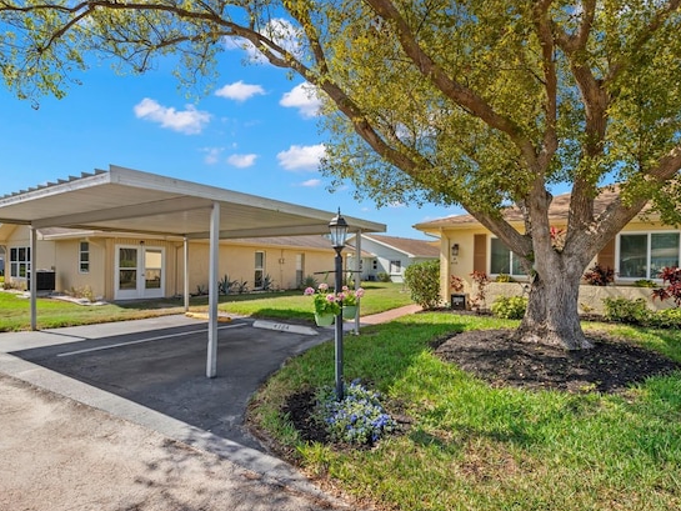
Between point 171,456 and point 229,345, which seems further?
point 229,345

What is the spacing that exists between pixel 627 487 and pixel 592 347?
4.14m

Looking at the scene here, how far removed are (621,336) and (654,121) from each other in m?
4.32

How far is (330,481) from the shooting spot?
10.1 feet

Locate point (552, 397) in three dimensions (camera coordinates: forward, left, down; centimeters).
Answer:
(432, -239, 160)

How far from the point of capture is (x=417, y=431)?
374 cm

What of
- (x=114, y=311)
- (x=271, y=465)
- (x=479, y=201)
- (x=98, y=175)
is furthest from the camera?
(x=114, y=311)

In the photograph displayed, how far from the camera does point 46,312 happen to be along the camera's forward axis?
11762mm

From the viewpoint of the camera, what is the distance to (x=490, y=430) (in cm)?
368

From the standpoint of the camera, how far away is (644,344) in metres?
6.96

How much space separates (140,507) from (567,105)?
26.9ft

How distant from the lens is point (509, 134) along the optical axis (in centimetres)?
575

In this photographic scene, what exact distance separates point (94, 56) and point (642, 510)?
33.9ft

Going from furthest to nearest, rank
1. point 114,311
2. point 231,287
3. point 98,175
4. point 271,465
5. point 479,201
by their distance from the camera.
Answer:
point 231,287 → point 114,311 → point 479,201 → point 98,175 → point 271,465

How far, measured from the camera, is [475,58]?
564 cm

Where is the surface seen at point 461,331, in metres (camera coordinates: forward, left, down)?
(8.17, -2.56, 1.61)

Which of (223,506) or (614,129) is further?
(614,129)

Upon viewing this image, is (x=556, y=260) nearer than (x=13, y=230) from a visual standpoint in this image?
Yes

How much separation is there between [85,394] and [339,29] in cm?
663

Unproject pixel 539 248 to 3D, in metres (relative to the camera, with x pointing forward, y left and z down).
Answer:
(6.51, -3.36, -0.13)

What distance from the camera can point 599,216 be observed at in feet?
20.7

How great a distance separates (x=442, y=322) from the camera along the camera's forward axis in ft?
31.1

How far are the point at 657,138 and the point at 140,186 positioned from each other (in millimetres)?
6851
